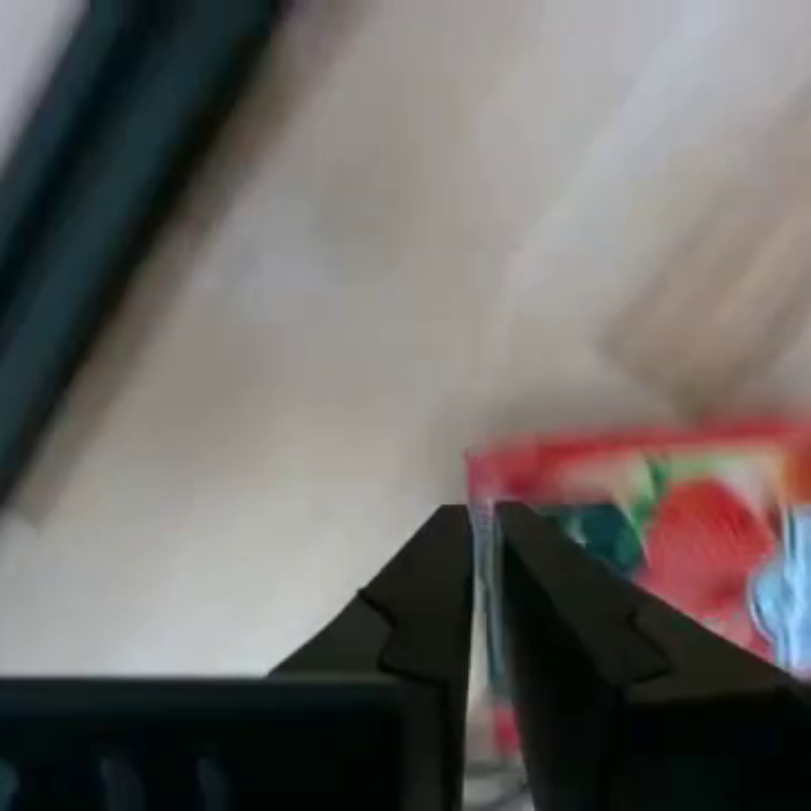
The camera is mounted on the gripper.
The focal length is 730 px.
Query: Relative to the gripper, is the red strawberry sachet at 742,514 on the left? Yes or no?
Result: no
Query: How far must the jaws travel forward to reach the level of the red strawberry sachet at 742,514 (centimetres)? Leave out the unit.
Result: 0.7
